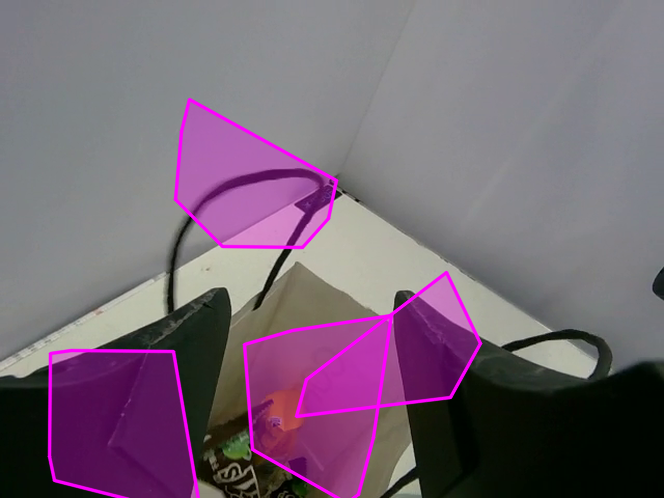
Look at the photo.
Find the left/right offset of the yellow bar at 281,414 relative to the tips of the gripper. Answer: 2.2 centimetres to the left
